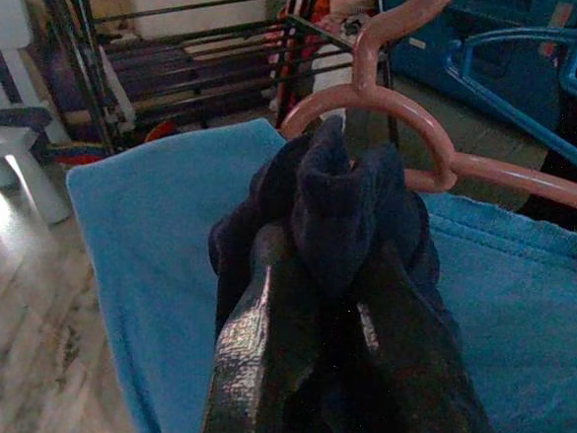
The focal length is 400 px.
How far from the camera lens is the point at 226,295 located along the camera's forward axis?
9.7 centimetres

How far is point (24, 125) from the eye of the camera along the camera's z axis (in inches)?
40.70

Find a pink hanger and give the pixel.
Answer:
(371,88)

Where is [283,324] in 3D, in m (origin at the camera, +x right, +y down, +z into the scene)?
(-0.001, 0.017, 0.061)

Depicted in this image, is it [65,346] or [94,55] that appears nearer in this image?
[94,55]

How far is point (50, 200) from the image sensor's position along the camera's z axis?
1091 mm

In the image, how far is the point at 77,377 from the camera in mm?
801

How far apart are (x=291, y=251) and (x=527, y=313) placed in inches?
4.01

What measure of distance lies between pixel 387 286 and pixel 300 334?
0.016 metres

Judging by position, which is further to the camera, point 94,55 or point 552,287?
point 94,55

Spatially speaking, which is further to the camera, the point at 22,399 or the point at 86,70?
the point at 22,399

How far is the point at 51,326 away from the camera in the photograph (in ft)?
2.899

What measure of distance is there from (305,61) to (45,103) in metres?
0.743

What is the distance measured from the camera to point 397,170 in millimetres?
90

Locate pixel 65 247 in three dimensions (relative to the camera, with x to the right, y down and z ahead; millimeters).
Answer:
(-591, 81, 1060)

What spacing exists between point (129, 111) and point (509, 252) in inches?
23.35

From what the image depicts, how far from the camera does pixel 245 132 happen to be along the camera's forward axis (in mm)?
141

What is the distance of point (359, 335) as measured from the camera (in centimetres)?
6.3
